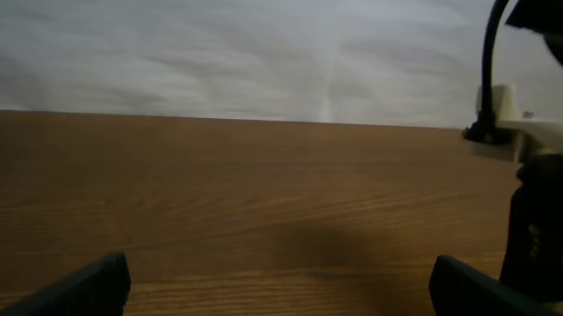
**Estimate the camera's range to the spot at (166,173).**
~44.3 cm

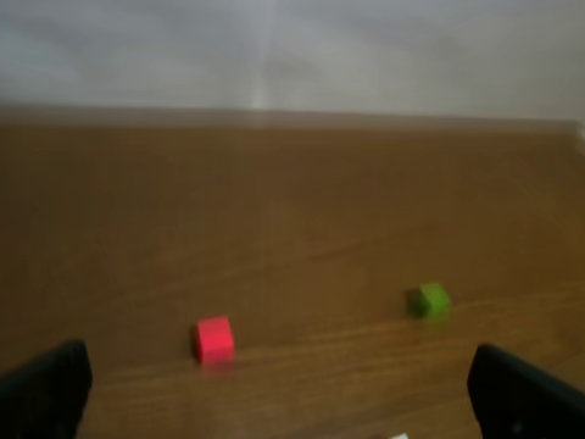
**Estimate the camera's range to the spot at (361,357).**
~37.2 cm

